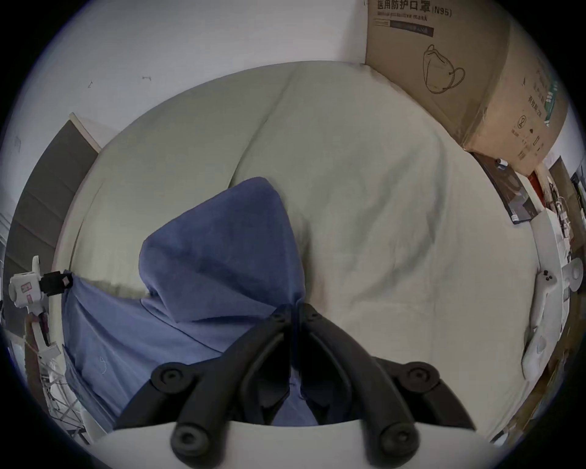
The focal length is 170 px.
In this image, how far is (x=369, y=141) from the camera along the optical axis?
0.194 m

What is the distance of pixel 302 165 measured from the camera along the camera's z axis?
0.181 m

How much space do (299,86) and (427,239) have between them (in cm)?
38.5

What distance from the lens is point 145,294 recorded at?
0.505 feet

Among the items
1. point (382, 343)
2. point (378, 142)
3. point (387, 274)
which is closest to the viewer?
point (382, 343)

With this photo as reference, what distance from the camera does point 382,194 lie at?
15.8 centimetres

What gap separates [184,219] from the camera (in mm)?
167

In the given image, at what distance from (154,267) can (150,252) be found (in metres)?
0.021

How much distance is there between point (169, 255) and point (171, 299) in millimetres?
47

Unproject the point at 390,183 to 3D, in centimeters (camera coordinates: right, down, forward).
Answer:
(10.5, -5.5, 16.3)

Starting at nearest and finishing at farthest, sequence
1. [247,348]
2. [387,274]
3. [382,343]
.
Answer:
[247,348], [382,343], [387,274]

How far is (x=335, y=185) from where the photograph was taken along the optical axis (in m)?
0.167

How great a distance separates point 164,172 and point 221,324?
245 mm

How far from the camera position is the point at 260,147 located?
0.203m

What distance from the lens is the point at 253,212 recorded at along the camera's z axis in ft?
0.536

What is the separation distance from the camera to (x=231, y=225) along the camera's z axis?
160mm

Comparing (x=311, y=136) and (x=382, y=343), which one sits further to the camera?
(x=311, y=136)

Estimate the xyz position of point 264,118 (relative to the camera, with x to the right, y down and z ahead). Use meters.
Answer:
(-0.045, -0.185, 0.235)

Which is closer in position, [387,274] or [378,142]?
[387,274]

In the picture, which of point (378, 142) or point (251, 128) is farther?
point (251, 128)

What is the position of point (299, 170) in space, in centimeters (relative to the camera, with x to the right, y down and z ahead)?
(0.7, -6.9, 17.9)

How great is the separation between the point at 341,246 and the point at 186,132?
0.349m

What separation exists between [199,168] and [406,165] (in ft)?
0.879
